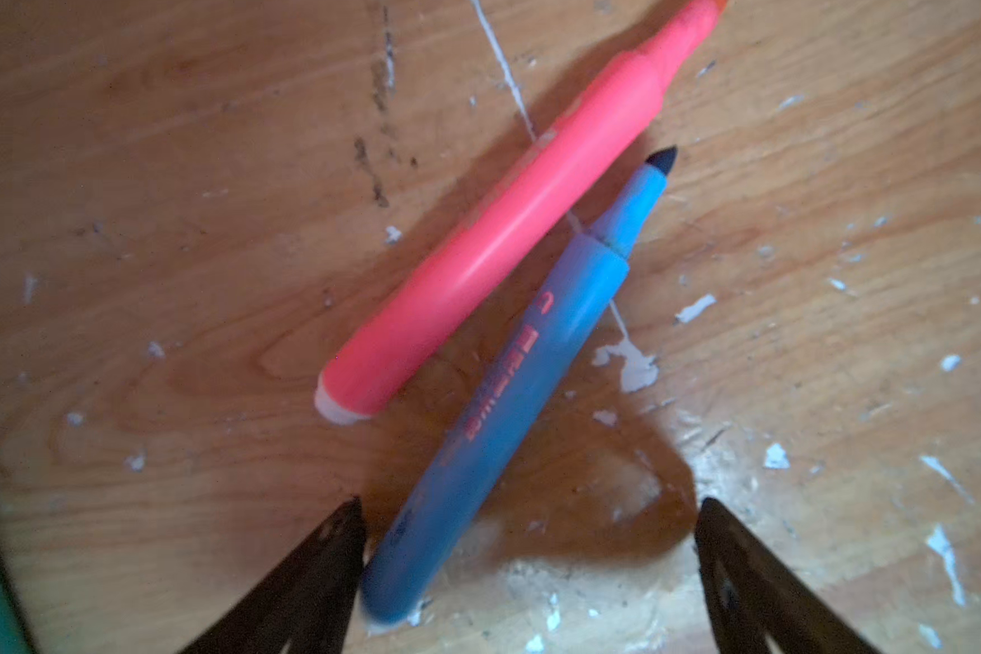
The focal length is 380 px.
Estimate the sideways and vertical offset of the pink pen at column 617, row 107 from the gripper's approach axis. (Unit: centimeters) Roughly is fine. 2cm right / 9cm up.
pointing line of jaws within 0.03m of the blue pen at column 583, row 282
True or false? False.
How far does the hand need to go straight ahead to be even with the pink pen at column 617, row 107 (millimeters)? 28mm.
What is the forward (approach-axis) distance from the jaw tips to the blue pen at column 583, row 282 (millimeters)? 14mm.
